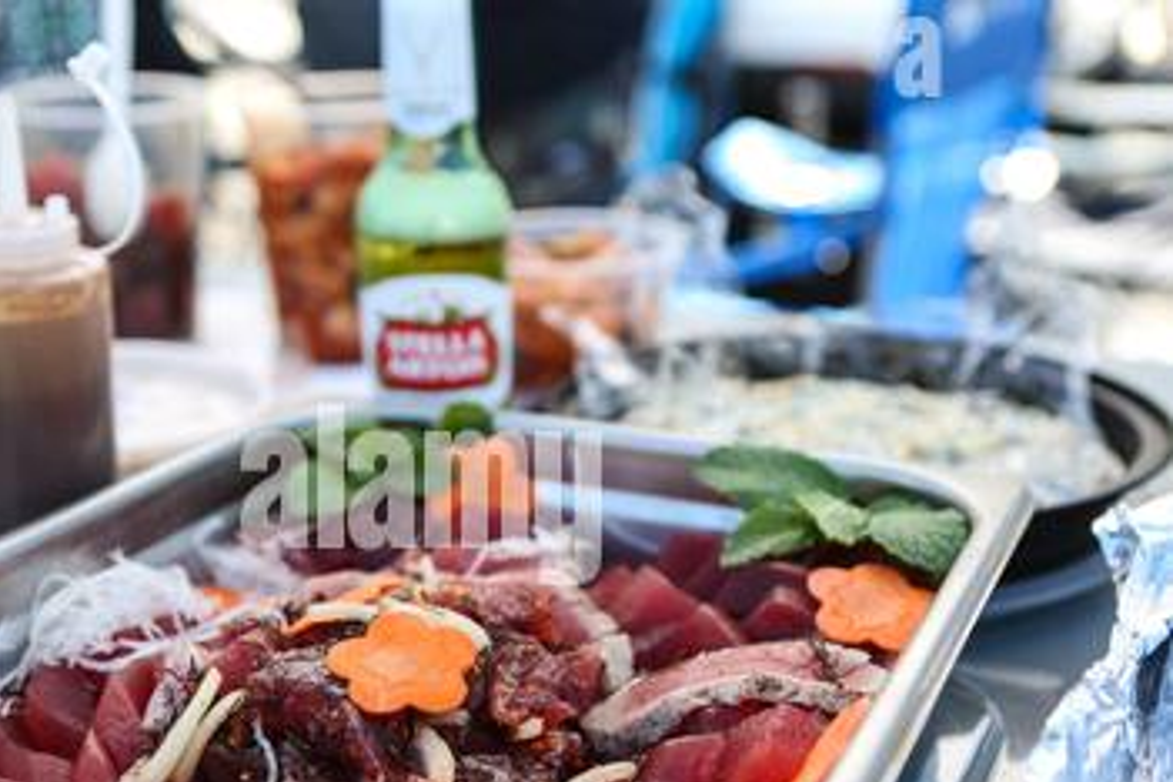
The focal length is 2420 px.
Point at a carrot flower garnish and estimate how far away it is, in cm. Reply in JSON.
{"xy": [406, 666], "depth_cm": 75.7}
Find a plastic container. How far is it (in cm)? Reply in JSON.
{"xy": [315, 205], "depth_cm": 118.7}
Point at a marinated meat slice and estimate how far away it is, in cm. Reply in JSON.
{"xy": [730, 686], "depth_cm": 78.2}
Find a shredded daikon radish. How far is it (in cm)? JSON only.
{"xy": [95, 619], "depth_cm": 83.0}
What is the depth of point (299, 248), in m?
1.199
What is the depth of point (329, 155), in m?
1.180
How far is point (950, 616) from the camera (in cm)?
76.4
